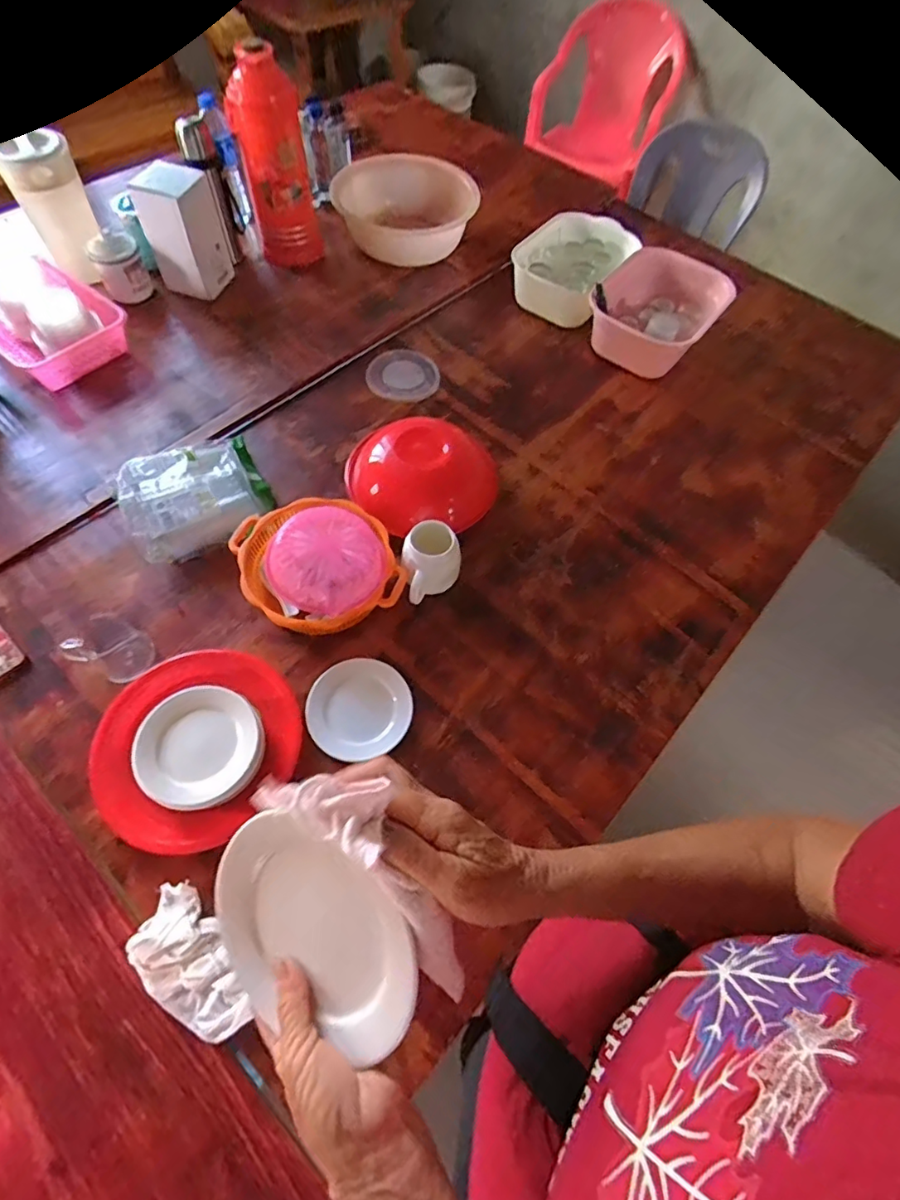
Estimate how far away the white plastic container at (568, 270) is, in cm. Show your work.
Edge pixels: (608, 217), (535, 317)
Real size ~ 26.7 cm
Apparent size = sqrt((608 - 535)**2 + (317 - 217)**2) = 124 px
Focal length ~ 550 px
Distance from the camera = focal length * real size / apparent size = 550 * 26.7 / 124 = 118.4 cm
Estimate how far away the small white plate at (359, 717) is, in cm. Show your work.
Edge pixels: (304, 710), (414, 710)
Real size ~ 15.0 cm
Apparent size = 414 - 304 = 110 px
Distance from the camera = focal length * real size / apparent size = 550 * 15.0 / 110 = 75.0 cm
